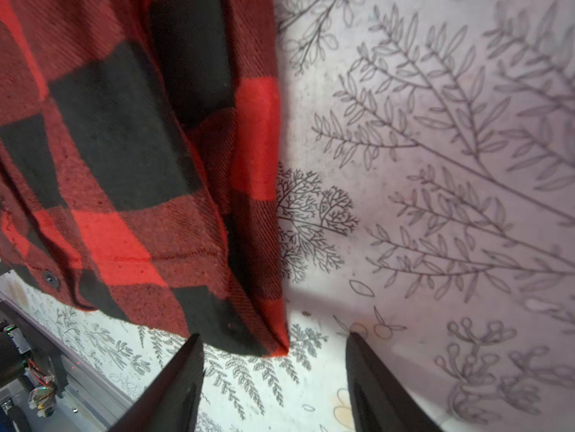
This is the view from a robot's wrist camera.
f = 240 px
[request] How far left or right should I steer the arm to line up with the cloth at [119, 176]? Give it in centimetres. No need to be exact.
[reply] Left 5 centimetres
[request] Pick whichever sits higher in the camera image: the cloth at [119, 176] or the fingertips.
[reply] The cloth at [119, 176]
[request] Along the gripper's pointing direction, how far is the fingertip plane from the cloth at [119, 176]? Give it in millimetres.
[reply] Approximately 15 millimetres
